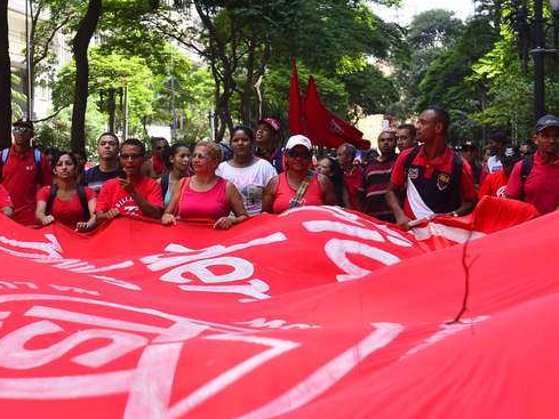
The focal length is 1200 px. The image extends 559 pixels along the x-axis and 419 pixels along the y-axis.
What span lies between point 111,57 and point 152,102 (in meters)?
17.2

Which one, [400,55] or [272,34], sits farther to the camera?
[400,55]

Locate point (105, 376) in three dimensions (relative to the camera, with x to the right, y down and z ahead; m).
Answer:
(-0.64, 0.62, 4.40)

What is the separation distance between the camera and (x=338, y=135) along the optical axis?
50.6 feet

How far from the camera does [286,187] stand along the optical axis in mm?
9764

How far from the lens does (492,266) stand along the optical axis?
6177 mm

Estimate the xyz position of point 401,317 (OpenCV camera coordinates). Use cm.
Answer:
(60, 53, 589)

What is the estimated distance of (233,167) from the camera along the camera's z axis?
33.0 feet

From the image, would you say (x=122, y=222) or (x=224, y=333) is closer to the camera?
(x=224, y=333)

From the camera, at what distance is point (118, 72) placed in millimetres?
46870

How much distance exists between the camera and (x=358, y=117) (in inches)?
2369

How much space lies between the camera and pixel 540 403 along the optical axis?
10.0 feet

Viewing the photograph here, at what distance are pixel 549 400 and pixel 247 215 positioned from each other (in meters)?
6.49

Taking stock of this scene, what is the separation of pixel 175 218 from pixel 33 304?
13.3 ft

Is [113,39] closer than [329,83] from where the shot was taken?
Yes

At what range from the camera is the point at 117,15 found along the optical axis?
31.7 metres

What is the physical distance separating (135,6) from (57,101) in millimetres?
16736

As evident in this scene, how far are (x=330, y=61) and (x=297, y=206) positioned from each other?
62.0 ft

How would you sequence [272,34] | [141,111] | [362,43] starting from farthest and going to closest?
[141,111], [362,43], [272,34]

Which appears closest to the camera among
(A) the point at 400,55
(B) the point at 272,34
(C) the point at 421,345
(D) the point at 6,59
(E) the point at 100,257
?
(C) the point at 421,345

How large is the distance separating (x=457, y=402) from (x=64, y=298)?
3.02 m

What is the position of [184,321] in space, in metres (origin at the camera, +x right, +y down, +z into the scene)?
(-0.45, 0.53, 5.64)

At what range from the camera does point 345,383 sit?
3967 mm
